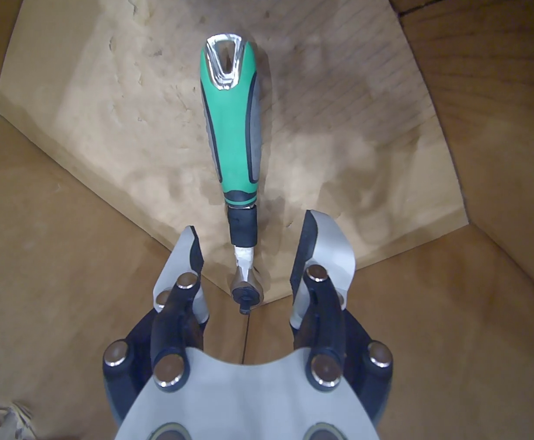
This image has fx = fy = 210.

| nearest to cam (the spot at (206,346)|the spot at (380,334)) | spot at (380,334) |
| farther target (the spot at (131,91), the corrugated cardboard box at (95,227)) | corrugated cardboard box at (95,227) |
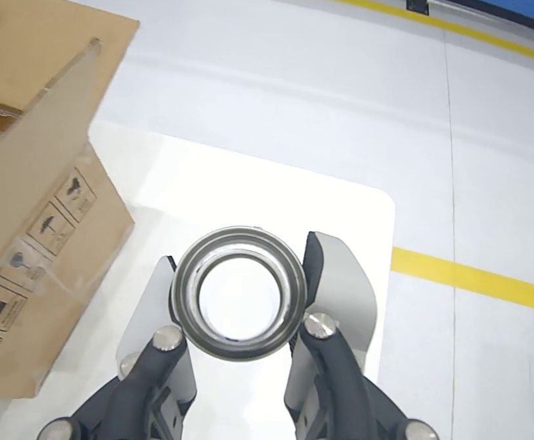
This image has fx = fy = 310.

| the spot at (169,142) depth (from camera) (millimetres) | 474 |
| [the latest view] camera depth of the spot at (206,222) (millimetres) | 422 |
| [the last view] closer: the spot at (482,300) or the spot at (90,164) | spot at (90,164) |
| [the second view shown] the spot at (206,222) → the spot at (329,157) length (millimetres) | 995 |
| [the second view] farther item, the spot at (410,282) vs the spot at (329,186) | spot at (410,282) |
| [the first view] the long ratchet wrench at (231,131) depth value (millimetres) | 104 |
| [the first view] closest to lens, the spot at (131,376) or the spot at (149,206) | spot at (131,376) |
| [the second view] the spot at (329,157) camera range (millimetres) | 1328 |
